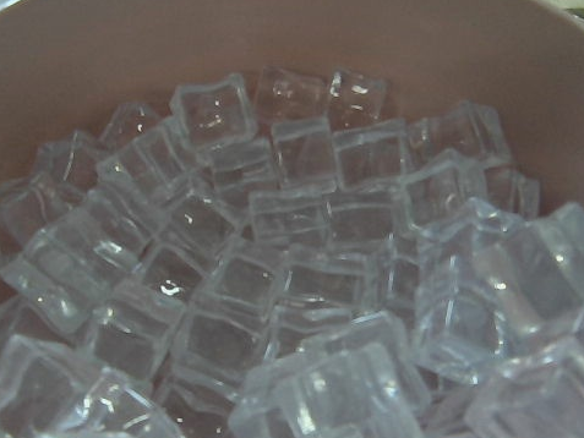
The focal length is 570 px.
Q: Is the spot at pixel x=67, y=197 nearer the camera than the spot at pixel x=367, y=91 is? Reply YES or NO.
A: YES
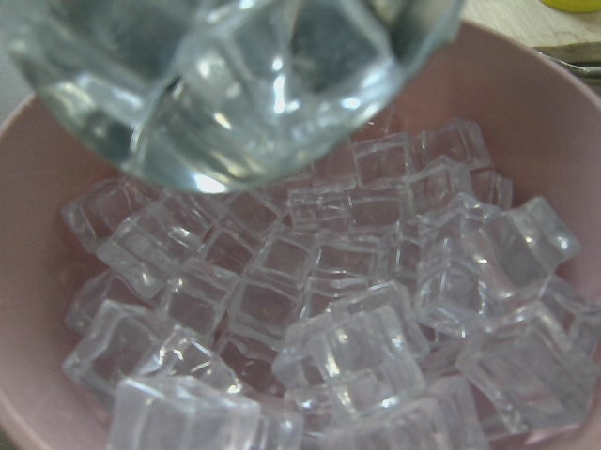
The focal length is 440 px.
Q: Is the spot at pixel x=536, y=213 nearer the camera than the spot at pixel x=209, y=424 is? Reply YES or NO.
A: NO
